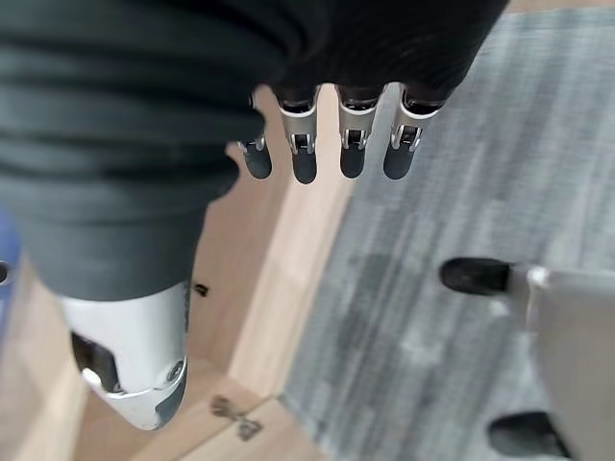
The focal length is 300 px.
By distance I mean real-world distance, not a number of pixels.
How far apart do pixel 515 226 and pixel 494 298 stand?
5.26 inches

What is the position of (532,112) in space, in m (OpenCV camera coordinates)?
(0.430, -0.235, 0.544)

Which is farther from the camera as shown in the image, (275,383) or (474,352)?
(275,383)

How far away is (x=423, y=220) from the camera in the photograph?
0.610 metres

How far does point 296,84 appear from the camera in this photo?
3.13 inches

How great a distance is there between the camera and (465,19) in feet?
0.205

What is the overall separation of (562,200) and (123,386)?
67.6cm

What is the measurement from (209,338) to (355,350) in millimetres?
330

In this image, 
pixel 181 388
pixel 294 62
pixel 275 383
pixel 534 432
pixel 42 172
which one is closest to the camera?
pixel 42 172

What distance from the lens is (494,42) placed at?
576 millimetres

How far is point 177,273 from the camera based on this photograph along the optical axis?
0.065 m

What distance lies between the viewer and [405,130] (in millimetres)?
141

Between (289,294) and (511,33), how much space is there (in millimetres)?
656

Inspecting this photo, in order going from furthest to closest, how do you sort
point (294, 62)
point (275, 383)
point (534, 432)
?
1. point (275, 383)
2. point (534, 432)
3. point (294, 62)

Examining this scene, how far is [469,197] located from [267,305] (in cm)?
45.5

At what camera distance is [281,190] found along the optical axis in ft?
2.184

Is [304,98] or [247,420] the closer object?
[304,98]

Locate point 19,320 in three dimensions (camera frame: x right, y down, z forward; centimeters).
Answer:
(-27.3, 7.6, 30.6)

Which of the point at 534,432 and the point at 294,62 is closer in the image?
the point at 294,62

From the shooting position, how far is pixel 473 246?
0.569 m

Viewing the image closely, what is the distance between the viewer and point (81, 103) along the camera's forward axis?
0.136 ft

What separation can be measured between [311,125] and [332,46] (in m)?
0.073

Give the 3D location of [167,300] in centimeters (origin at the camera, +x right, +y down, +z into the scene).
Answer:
(-2.8, 1.2, 6.8)
